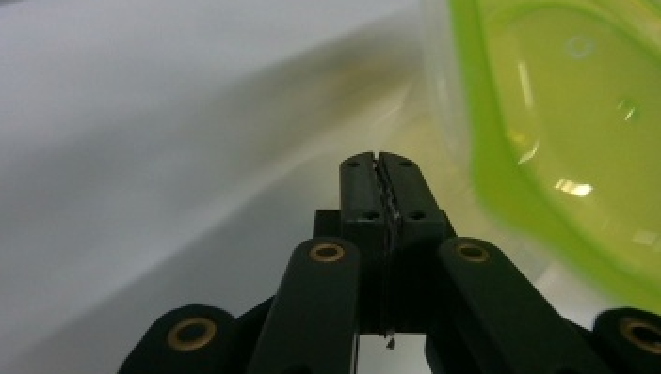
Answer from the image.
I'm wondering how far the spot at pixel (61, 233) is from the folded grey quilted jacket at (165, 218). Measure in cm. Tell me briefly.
There isn't a folded grey quilted jacket in this view.
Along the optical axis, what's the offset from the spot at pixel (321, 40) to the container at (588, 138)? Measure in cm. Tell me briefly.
The container at (588, 138) is 3 cm farther back.
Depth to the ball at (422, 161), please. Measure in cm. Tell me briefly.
I don't see any ball in this image.
